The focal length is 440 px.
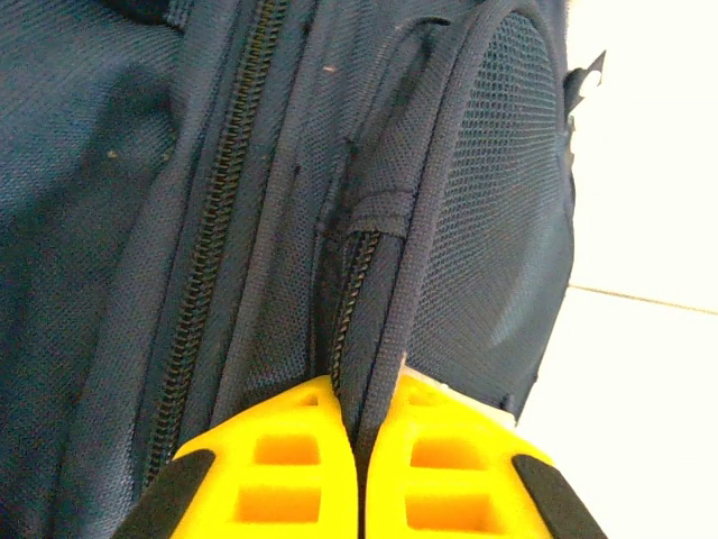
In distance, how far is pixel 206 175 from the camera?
93mm

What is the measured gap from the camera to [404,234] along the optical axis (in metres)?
0.07

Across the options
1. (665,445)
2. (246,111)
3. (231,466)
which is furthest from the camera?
(665,445)

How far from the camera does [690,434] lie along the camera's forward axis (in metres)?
0.58

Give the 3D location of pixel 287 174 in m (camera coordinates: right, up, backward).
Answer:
(-0.014, 0.019, -0.090)

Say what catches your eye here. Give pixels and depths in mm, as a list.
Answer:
- closed zipper (213, 246): 93 mm

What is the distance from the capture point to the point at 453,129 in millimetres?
75

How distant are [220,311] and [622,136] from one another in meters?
0.45

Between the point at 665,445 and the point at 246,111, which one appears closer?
the point at 246,111

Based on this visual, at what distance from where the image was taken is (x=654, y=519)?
0.56 m

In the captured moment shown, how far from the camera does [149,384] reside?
9.6cm

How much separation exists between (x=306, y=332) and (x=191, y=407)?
0.03 meters

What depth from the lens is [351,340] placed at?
76 mm

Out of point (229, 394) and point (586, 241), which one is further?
point (586, 241)

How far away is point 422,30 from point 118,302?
87mm

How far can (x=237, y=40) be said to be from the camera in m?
0.09

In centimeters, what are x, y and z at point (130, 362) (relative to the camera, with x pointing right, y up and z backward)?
(-4.9, -2.0, -9.4)

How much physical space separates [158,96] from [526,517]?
103 mm
